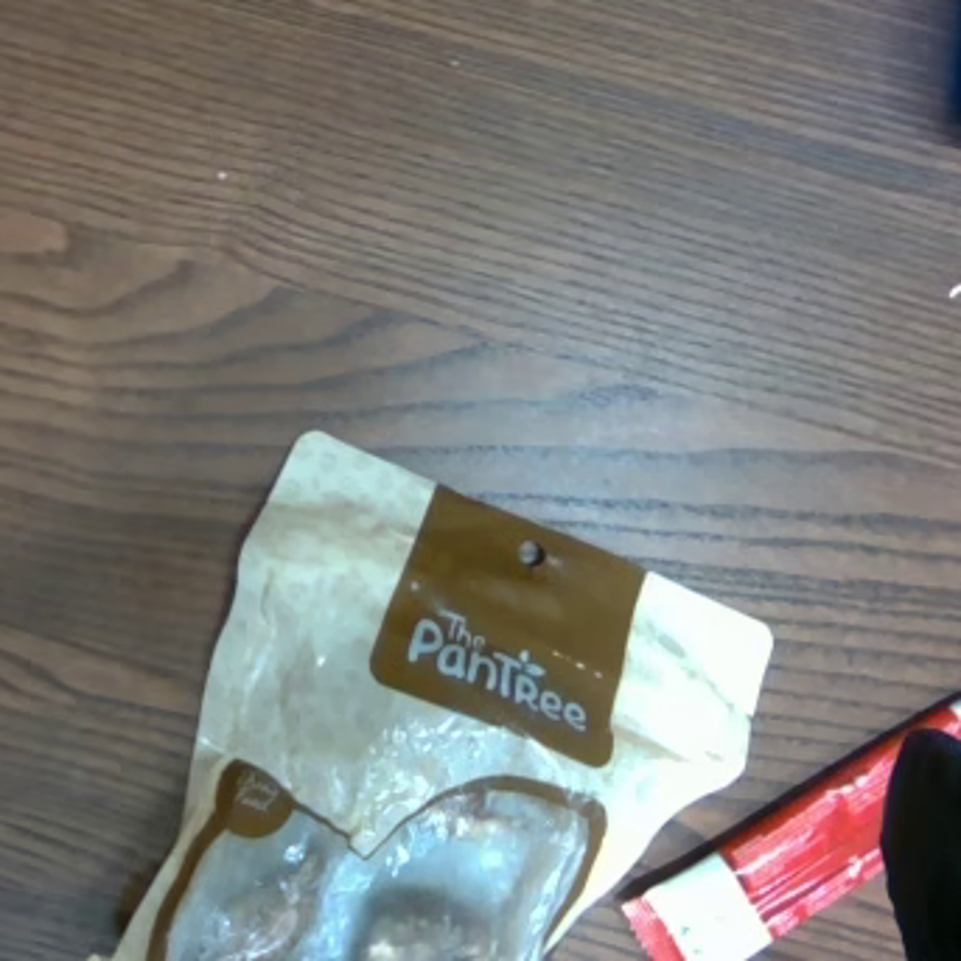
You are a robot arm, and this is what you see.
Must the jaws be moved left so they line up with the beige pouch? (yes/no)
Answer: No
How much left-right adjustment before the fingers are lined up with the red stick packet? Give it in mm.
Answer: 118 to the right
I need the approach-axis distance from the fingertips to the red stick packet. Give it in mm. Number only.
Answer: 117
